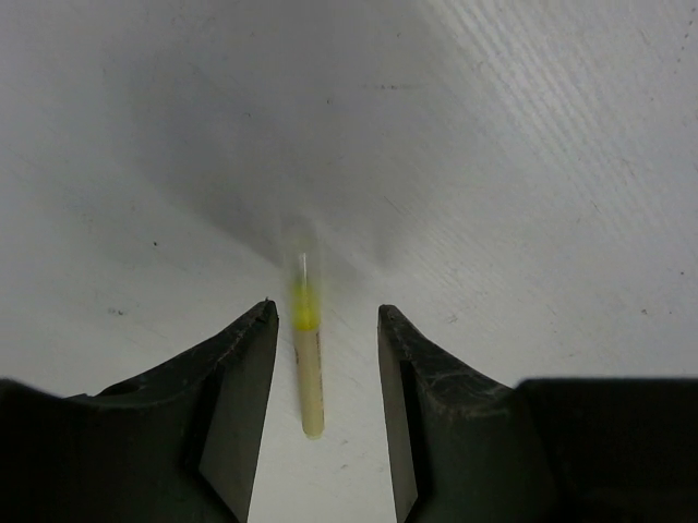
<question>Depth ordering question: pixel x=92, y=313 in front of pixel x=543, y=40 relative to the camera? Reply YES or NO.</question>
<answer>NO</answer>
<question>Camera distance of the yellow pen located at x=309, y=376? No need to be exact. Write numbers in words.</question>
<answer>nineteen centimetres</answer>
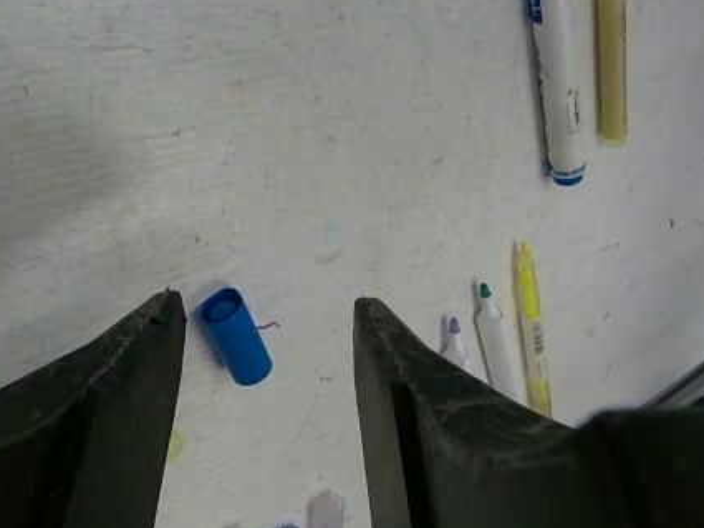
<question>Depth ordering question: the loose blue pen cap located at x=236, y=336 in front of the blue-tipped pen located at x=550, y=19 relative to the camera? Reply YES or NO.</question>
<answer>YES</answer>
<question>Camera distance of pixel x=514, y=273? No need to be exact. Write numbers in words.</question>
<answer>thirty-two centimetres</answer>
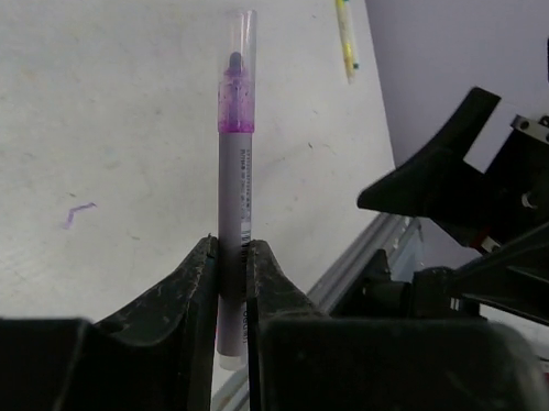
<question>Depth ordering question: pixel x=333, y=101 in front of pixel x=283, y=202 relative to the camera? Reply YES or NO.</question>
<answer>NO</answer>
<question>Camera distance of pixel x=438, y=73? No need to be exact. Write numbers in words.</question>
<answer>seventy-two centimetres</answer>
